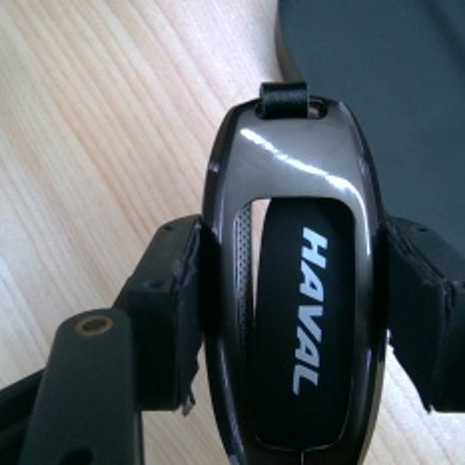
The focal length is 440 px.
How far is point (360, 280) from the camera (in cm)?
8.2
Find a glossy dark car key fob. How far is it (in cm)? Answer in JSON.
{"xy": [294, 310], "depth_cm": 8.4}
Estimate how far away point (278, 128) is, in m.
0.080
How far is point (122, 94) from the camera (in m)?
0.234
